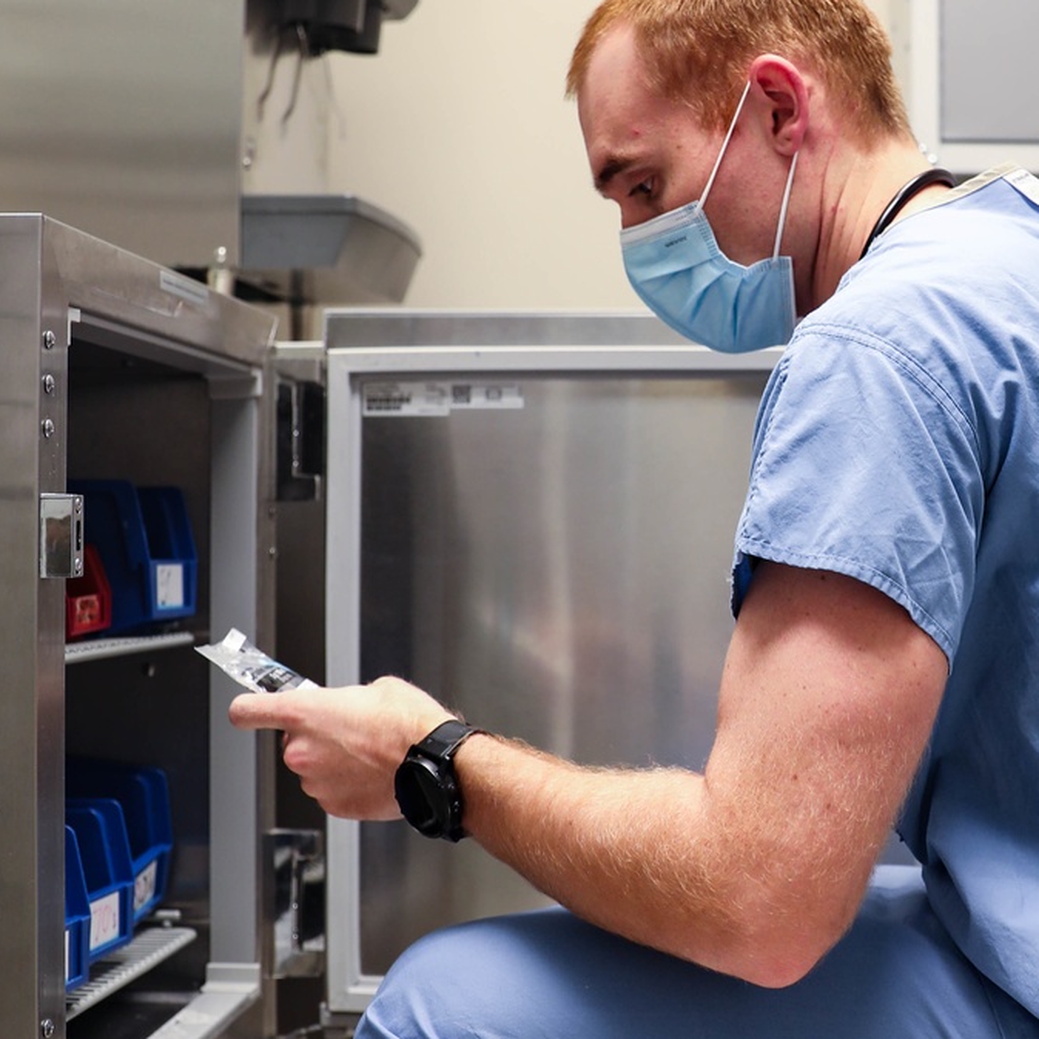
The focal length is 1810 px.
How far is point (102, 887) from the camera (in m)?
1.37
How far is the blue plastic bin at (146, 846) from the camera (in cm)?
149.9
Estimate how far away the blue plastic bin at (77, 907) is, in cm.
130.7
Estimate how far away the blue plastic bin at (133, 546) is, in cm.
142.4
